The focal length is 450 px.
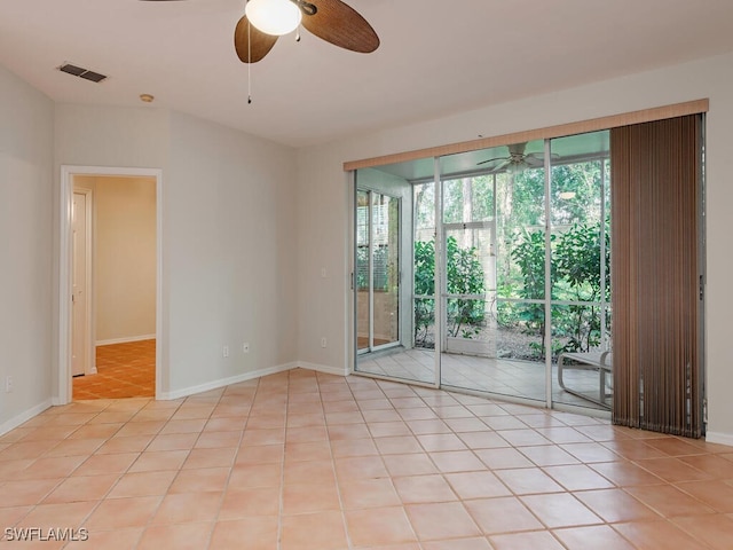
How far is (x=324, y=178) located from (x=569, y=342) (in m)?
3.17

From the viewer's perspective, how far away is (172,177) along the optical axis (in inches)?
165

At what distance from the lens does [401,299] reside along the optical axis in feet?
16.9

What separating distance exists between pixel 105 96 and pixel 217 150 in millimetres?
1055

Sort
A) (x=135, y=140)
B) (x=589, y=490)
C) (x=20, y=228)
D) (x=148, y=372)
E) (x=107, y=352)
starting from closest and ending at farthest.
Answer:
(x=589, y=490)
(x=20, y=228)
(x=135, y=140)
(x=148, y=372)
(x=107, y=352)

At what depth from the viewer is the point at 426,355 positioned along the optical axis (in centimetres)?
478

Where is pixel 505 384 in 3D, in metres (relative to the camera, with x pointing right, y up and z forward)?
(1.32, -1.04, 4.24)

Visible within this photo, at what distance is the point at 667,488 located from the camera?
2445 millimetres

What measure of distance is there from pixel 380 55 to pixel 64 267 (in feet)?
10.7

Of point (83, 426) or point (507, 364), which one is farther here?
point (507, 364)

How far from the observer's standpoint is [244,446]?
3066 millimetres

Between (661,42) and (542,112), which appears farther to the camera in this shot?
(542,112)

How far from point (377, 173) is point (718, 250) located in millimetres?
3267

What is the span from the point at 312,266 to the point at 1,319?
117 inches

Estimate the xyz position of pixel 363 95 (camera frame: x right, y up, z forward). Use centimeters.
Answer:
(-2, 152, 381)

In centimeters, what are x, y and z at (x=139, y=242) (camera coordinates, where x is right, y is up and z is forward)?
(-386, 55, 761)

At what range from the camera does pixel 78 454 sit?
2.93m

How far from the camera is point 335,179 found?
17.1 ft

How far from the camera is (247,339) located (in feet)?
16.2

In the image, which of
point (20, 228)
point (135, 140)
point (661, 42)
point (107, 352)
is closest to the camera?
point (661, 42)

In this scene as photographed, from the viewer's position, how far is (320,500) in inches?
92.0

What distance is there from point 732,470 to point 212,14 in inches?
161
